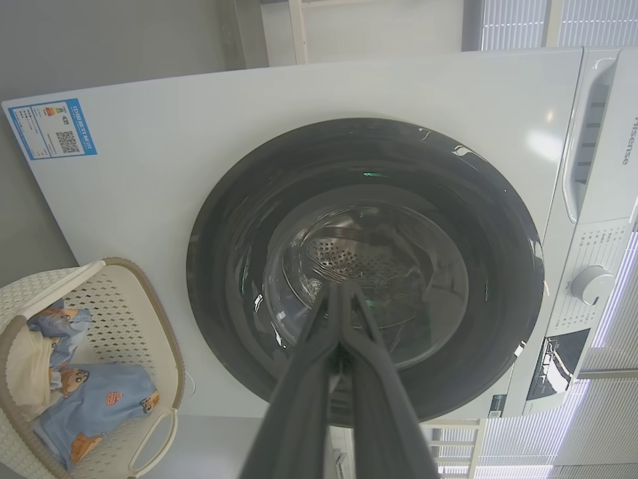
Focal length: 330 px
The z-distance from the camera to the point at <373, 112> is 37.7 centimetres.
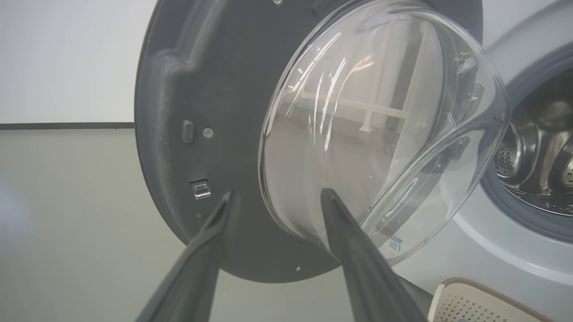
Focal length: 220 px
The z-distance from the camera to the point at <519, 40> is 32.3 centimetres.
